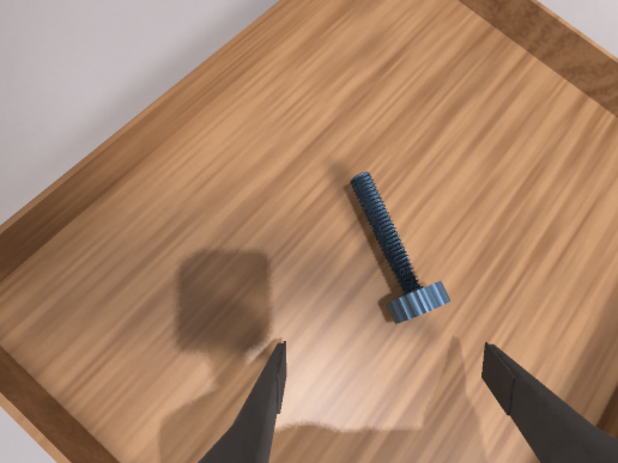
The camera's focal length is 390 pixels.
The distance from the camera to pixel <103, 327> comes out to 15.5 cm.
The tray near <284, 248> sits 17.1 cm from the camera.
The distance from the camera to the bolt near <397, 256> comes out to 15.8 cm.
The depth of pixel <218, 156> is 18.1 cm.
As for pixel <132, 166> and pixel <329, 8>, the farther away is pixel <329, 8>.
The range from the camera to pixel <553, 353> is 16.7 cm.
